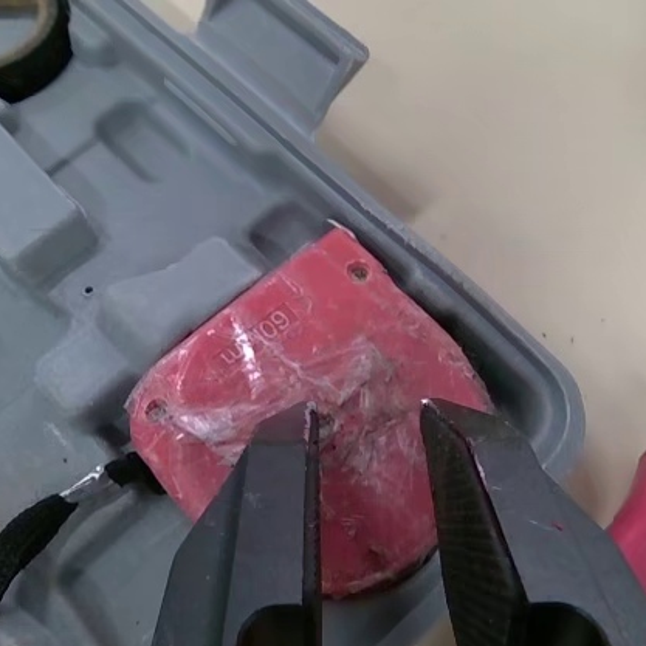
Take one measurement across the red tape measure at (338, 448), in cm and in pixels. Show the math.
True span ≈ 5.5 cm
Edges: (218, 311), (430, 553)
Apparent span = √((430 - 218)² + (553 - 311)²) = 322 px
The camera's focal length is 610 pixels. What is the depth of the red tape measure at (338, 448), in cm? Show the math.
Depth = focal length × true span / apparent span = 610 × 5.5 / 322 = 10.4 cm
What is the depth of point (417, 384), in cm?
10.6
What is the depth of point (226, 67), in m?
0.128
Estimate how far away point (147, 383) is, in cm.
10.6
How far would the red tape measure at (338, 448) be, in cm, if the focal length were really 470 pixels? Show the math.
Depth = focal length × true span / apparent span = 470 × 5.5 / 322 = 8.0 cm
